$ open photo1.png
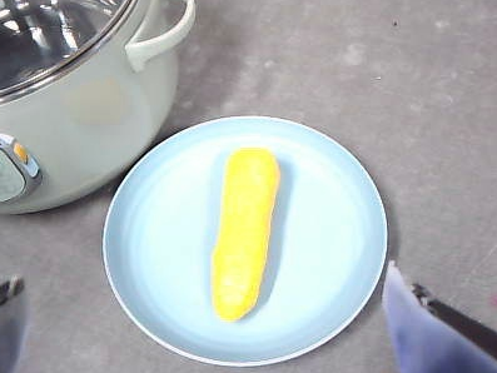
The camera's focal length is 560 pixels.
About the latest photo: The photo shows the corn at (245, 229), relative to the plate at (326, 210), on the left.
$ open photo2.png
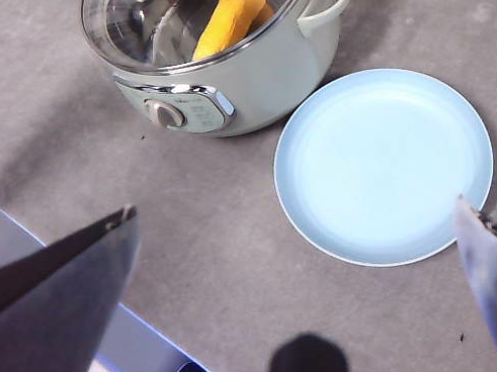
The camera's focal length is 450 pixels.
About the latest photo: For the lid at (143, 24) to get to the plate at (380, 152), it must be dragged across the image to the right.
